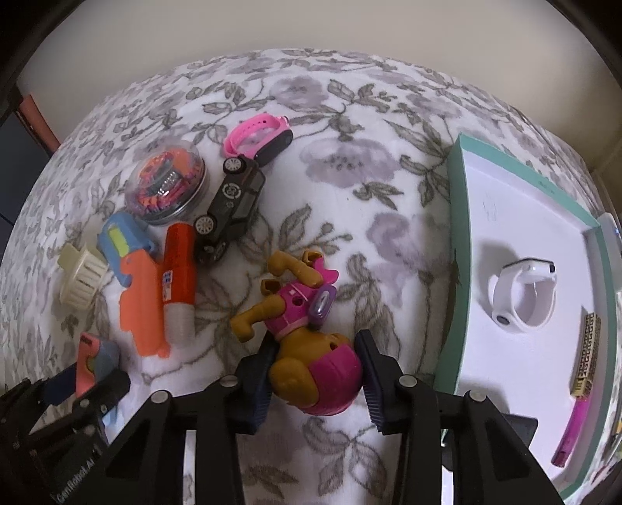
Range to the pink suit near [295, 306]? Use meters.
Depth: 0.104 m.
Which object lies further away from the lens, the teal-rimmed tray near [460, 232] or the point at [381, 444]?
It's the teal-rimmed tray near [460, 232].
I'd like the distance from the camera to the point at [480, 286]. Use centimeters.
The depth is 13.0 cm.
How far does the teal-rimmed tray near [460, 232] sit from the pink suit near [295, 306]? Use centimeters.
That's roughly 10.6 cm.
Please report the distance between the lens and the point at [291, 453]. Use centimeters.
The camera is 10.4 cm from the point at [291, 453].
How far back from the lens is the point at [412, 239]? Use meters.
It's about 0.145 m away.
